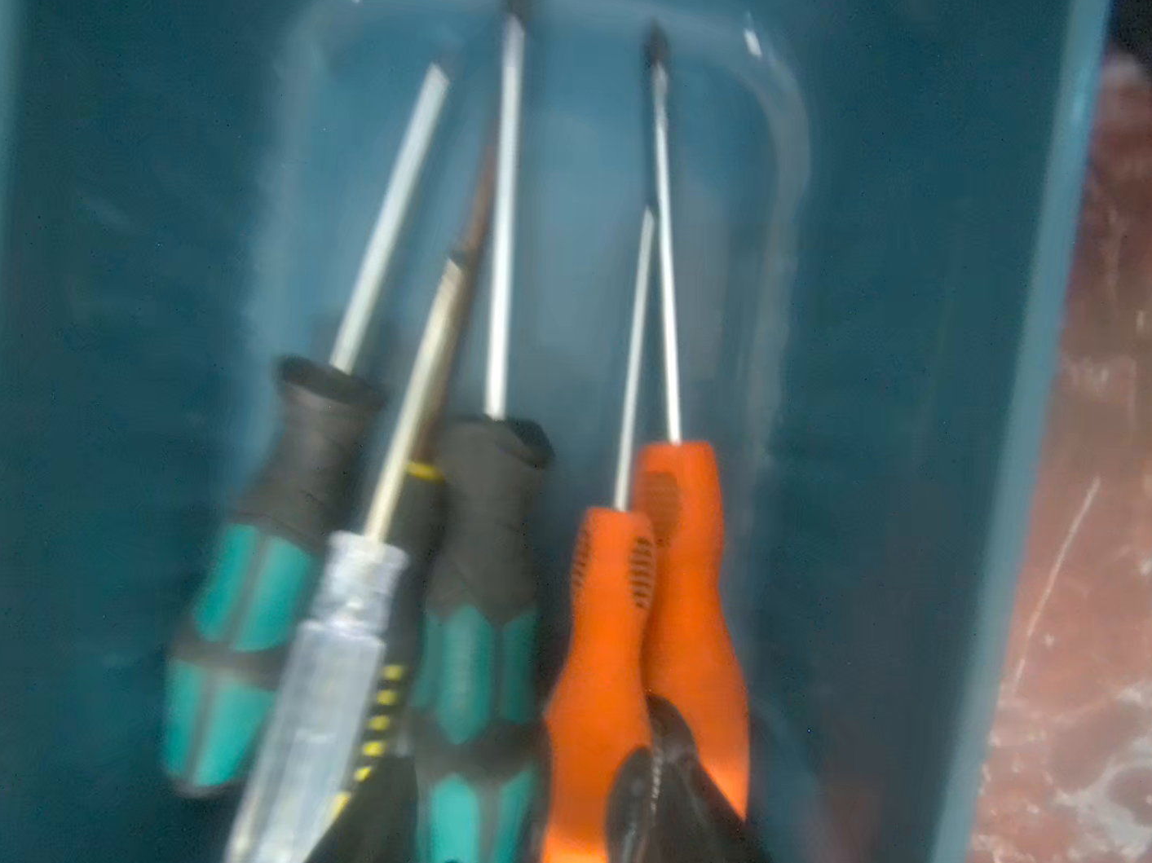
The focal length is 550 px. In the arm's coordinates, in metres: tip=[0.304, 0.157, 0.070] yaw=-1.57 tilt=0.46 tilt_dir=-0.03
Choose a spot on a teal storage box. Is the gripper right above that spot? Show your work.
Teal storage box: pixel (1017, 496)
Where the gripper would land: (535, 715)
Gap right in the picture ≈ 0.075 m
Gap up in the picture ≈ 0.048 m
Picture right, in the arm's axes = (cos(yaw), sin(yaw)) = (cos(-1.57), sin(-1.57)) = (0.001, -1.000)
Picture up, in the arm's axes = (-sin(yaw), cos(yaw)) = (1.000, 0.001)
Move = gap right × picture right + gap up × picture up = 0.075 × (0.001, -1.000) + 0.048 × (1.000, 0.001) = (0.048, -0.075) m
New position = tip + move = (0.304, 0.157) + (0.048, -0.075) = (0.352, 0.082) m
Length of the move = √(0.048² + (-0.075)²) = 0.089 m
Lined up (within 0.02 m)? 0.089 ≥ 0.02, so no
